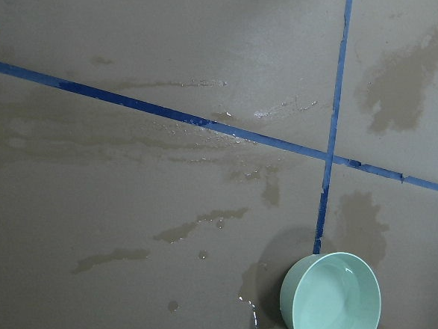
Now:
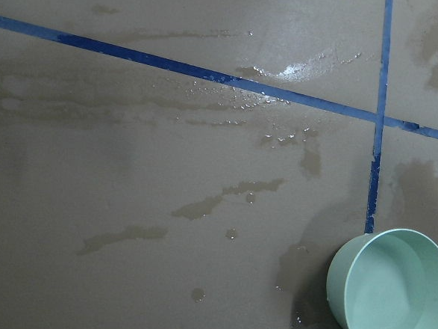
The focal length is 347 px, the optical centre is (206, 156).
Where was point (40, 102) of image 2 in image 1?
[43, 141]
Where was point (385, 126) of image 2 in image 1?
[333, 163]
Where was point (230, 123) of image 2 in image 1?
[205, 160]
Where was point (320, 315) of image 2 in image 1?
[274, 321]
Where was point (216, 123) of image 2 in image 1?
[193, 160]
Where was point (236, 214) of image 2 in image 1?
[207, 237]
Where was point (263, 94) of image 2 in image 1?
[233, 136]
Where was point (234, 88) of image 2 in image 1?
[210, 130]
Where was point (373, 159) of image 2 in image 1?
[322, 191]
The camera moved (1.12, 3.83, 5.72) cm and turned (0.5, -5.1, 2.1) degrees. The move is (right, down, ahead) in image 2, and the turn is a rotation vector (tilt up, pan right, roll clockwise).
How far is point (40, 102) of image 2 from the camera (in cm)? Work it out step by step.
Match in image 1: (43, 141)
Lens distortion: small
Corrected for the turn = (43, 141) rotated by (-0.5, 5.1, -2.1) degrees = (79, 150)
Shift in y = 150 - 102 = 48 px
Pixels from centre = 150 - 156 = -6 px
Depth = (focal length · move down - pixels from centre · move ahead) / shift = (347 · 3.83 - (-6) · 5.72) / 48 = (1329.01 - (-34.32)) / 48 = 1363.33 / 48 = 28.4 cm
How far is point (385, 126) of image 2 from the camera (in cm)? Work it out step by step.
Match in image 1: (333, 163)
Lens distortion: small
Corrected for the turn = (333, 163) rotated by (-0.5, 5.1, -2.1) degrees = (370, 161)
Shift in y = 161 - 126 = 35 px
Pixels from centre = 161 - 156 = 5 px
Depth = (focal length · move down - pixels from centre · move ahead) / shift = (347 · 3.83 - 5 · 5.72) / 35 = (1329.01 - 28.6) / 35 = 1300.41 / 35 = 37.2 cm
